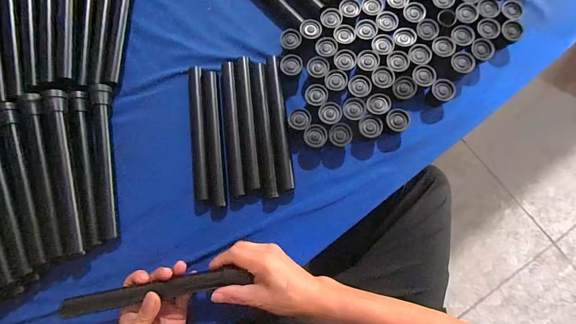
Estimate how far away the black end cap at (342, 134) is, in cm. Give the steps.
Opposite edges: (328, 134), (353, 134)
True span ≈ 3.9 cm
Span in the image = 353 - 328 = 25 px
Focal length ≈ 290 px
Depth = focal length × true span / span in the image = 290 × 3.9 / 25 = 45.2 cm
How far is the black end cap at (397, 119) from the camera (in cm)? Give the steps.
Opposite edges: (385, 120), (409, 120)
True span ≈ 3.8 cm
Span in the image = 409 - 385 = 24 px
Depth = focal length × true span / span in the image = 290 × 3.8 / 24 = 45.9 cm
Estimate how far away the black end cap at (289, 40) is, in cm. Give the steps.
Opposite edges: (280, 39), (302, 39)
True span ≈ 3.7 cm
Span in the image = 302 - 280 = 22 px
Depth = focal length × true span / span in the image = 290 × 3.7 / 22 = 48.8 cm
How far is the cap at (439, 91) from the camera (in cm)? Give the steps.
Opposite edges: (426, 93), (456, 93)
True span ≈ 4.8 cm
Span in the image = 456 - 426 = 30 px
Depth = focal length × true span / span in the image = 290 × 4.8 / 30 = 46.4 cm
